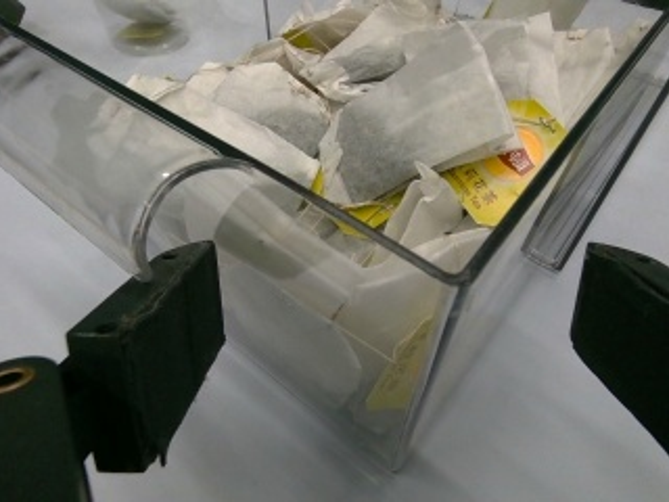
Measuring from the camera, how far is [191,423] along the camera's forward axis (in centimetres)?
14.0

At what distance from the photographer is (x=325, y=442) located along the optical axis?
0.446ft

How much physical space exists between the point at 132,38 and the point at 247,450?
271 mm

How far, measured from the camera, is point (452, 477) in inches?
5.05

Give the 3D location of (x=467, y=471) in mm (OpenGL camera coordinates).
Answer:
(39, -64, -129)

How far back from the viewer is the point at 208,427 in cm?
14.0

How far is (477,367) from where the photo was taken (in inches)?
5.91

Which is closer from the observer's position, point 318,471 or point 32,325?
point 318,471

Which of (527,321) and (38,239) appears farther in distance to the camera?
(38,239)

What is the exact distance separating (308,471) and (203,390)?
42mm

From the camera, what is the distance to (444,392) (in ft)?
0.473

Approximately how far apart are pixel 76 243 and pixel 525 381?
0.592 feet

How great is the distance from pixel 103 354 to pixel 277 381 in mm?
90

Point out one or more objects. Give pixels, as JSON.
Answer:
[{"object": "tea bags", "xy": [408, 116]}, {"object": "box", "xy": [419, 354]}]

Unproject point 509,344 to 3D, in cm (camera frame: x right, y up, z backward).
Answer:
(6.1, -3.3, -15.6)

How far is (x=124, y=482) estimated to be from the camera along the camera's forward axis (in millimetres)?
128

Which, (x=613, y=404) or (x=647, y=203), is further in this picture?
(x=647, y=203)

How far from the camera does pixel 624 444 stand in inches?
5.25
